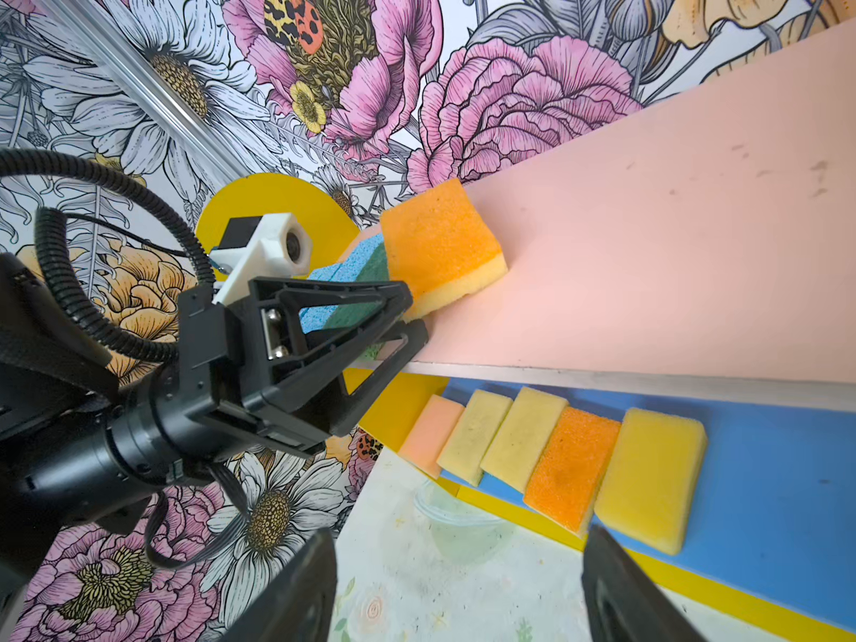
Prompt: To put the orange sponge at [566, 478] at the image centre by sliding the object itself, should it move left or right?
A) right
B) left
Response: B) left

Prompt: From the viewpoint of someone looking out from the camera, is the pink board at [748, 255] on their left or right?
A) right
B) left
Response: A) right

